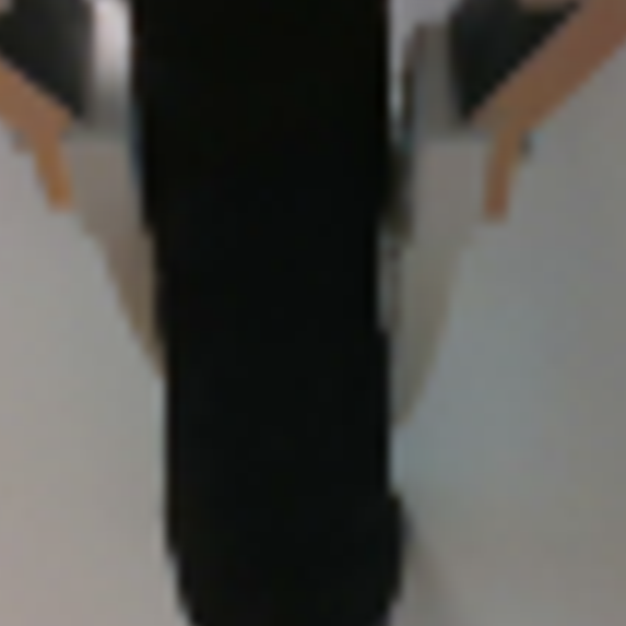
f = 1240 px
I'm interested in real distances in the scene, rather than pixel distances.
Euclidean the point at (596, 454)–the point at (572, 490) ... 1 centimeter
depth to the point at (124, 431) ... 24 centimeters
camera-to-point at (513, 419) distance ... 24 centimeters
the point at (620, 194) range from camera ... 22 centimeters
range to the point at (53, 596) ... 26 centimeters
